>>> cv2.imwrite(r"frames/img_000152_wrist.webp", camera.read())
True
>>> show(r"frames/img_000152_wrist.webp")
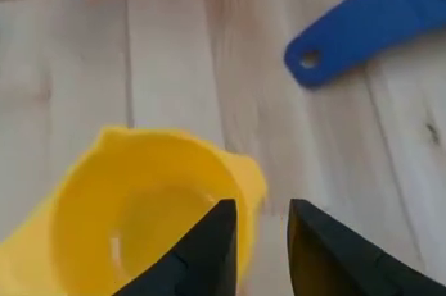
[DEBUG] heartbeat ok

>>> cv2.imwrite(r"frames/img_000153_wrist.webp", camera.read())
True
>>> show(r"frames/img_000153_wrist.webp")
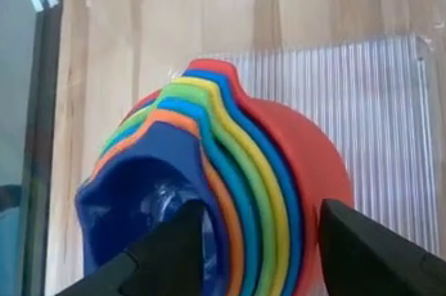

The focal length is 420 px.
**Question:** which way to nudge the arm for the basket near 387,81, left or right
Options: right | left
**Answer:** right

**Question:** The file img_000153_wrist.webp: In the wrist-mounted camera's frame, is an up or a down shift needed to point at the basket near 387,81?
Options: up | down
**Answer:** up

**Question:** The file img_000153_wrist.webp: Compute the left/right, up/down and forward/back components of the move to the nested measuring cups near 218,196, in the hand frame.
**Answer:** 1.2 centimeters left; 0.9 centimeters up; 0.5 centimeters back

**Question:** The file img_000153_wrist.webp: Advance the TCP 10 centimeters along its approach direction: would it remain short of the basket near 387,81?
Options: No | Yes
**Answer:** No

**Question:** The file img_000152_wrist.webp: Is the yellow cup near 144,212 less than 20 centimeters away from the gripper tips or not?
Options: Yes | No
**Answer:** Yes

